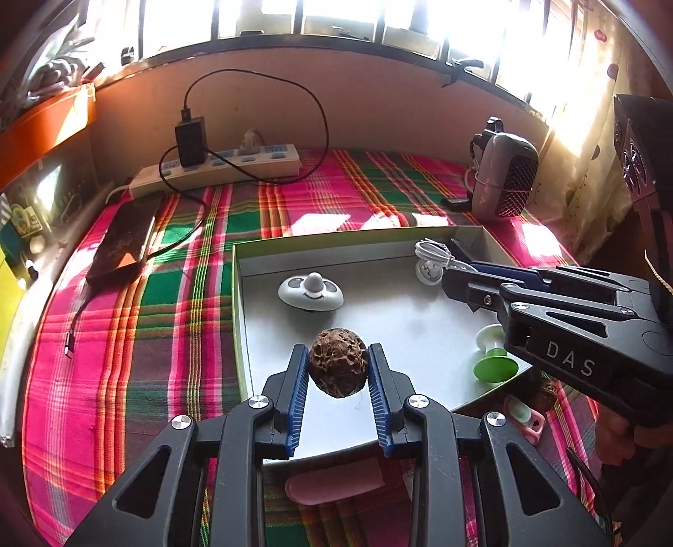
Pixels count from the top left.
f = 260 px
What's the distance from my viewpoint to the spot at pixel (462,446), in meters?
0.062 meters
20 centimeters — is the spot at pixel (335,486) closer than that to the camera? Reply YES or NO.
YES
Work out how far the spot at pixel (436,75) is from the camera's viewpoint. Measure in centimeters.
34.1 centimeters
